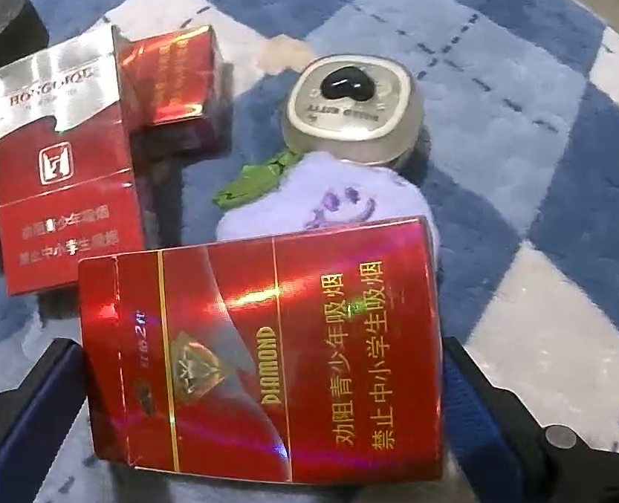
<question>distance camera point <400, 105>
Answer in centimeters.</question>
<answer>About 14 cm.</answer>
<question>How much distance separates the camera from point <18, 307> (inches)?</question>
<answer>About 6 in.</answer>
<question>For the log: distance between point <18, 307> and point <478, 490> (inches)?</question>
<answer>About 6 in.</answer>
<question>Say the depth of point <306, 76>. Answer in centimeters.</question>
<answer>About 15 cm.</answer>
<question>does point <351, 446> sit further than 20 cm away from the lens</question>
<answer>No.</answer>
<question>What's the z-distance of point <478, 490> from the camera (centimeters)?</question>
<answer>About 8 cm.</answer>
